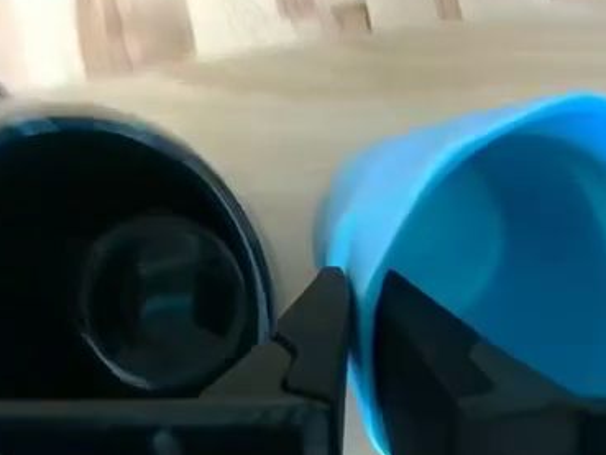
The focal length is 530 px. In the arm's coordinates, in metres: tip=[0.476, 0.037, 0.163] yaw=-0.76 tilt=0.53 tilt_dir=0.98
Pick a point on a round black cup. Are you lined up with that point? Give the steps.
Round black cup: at (61, 281)
Going straight down, the gripper lands at: (362, 291)
Offset right in the image ≈ -0.112 m
Offset up in the image ≈ 0.004 m
Image right, in the arm's axes = (cos(yaw), sin(yaw)) = (cos(-0.76), sin(-0.76)) = (0.725, -0.689)
Image up, in the arm's axes = (-sin(yaw), cos(yaw)) = (0.689, 0.725)
Move = offset right * image right + offset up * image up = -0.112 * (0.725, -0.689) + 0.004 * (0.689, 0.725) = (-0.078, 0.080) m
New position = tip + move = (0.476, 0.037) + (-0.078, 0.080) = (0.398, 0.117) m
Distance to move = sqrt((-0.078)^2 + 0.080^2) = 0.112 m
Lined up (within 0.02 m)? 0.112 >= 0.02, so no
